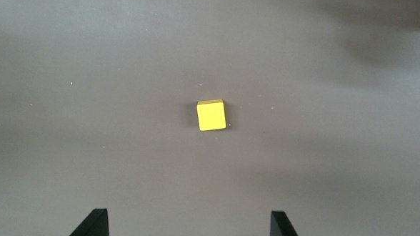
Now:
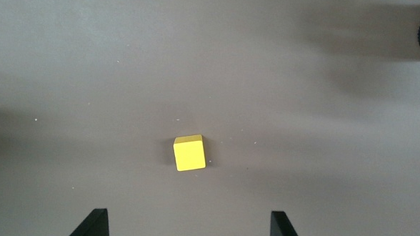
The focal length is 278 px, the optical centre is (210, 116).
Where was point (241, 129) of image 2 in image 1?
[258, 94]
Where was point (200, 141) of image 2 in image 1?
[221, 104]
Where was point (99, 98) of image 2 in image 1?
[128, 64]
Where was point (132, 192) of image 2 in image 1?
[157, 152]
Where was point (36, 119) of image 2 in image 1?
[71, 83]
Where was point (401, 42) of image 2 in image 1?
[417, 12]
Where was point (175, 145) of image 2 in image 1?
[198, 106]
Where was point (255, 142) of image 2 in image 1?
[272, 107]
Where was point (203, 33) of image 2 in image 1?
[225, 3]
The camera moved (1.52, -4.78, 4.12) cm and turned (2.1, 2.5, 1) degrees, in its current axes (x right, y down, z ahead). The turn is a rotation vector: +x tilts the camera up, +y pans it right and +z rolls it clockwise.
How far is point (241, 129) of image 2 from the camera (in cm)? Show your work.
Same point in image 1: (258, 94)
Lens distortion: small
Corrected for the turn = (258, 94) rotated by (-2.1, -2.5, -1) degrees = (245, 104)
Shift in y = 104 − 129 = -25 px
Pixels from centre = 104 − 116 = -12 px
Depth = (focal length × move down − pixels from centre × move ahead) / shift = (278 × (-4.78) − (-12) × 4.12) / (-25) = (-1328.84 − (-49.44)) / (-25) = -1279.4 / (-25) = 51.2 cm
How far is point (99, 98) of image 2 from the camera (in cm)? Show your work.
Same point in image 1: (128, 64)
Lens distortion: small
Corrected for the turn = (128, 64) rotated by (-2.1, -2.5, -1) degrees = (114, 75)
Shift in y = 75 − 98 = -23 px
Pixels from centre = 75 − 116 = -41 px
Depth = (focal length × move down − pixels from centre × move ahead) / shift = (278 × (-4.78) − (-41) × 4.12) / (-23) = (-1328.84 − (-168.92)) / (-23) = -1159.92 / (-23) = 50.4 cm
